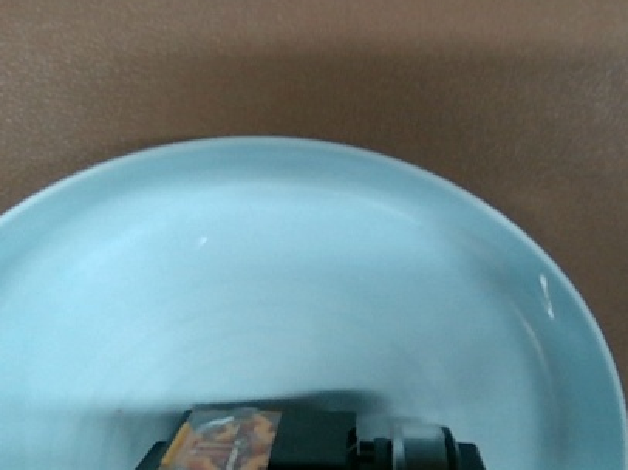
The distance separating point <109, 104> and the orange switch @ <223, 464> is roughly 9 cm.
The camera is separated from the orange switch @ <223, 464> by 13 cm.
The 3D distance between point <39, 297> and the light blue plate @ <254, 271> comes to 5 cm.
The camera sees point <404, 333> at a depth of 15 cm.
Between point <395, 450> and point <505, 433>, the one closer to the camera is point <395, 450>.
The camera is separated from the light blue plate @ <254, 271> by 15 cm.
